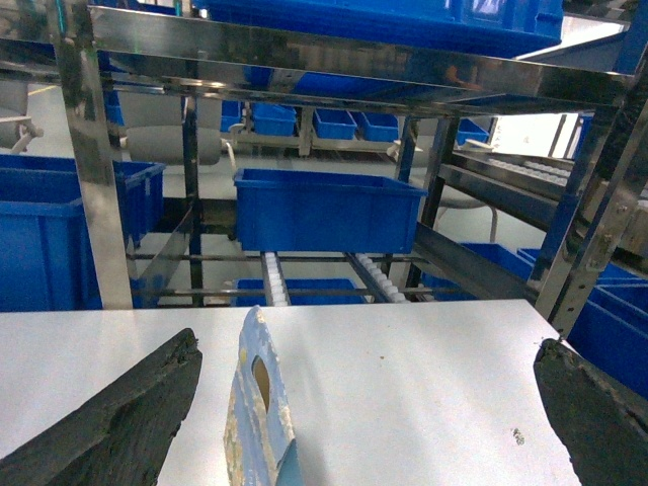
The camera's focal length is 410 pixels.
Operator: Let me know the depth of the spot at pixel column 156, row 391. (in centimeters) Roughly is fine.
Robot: I'd say 8 centimeters.
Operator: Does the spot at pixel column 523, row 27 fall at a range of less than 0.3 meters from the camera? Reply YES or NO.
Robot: NO.
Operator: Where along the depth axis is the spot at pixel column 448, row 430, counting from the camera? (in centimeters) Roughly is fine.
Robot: Its depth is about 43 centimeters.
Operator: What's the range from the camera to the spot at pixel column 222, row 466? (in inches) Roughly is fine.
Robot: 14 inches from the camera.
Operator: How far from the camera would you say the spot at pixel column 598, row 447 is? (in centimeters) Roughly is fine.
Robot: Its depth is about 8 centimeters.
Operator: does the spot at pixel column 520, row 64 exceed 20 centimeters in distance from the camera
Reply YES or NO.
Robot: YES.
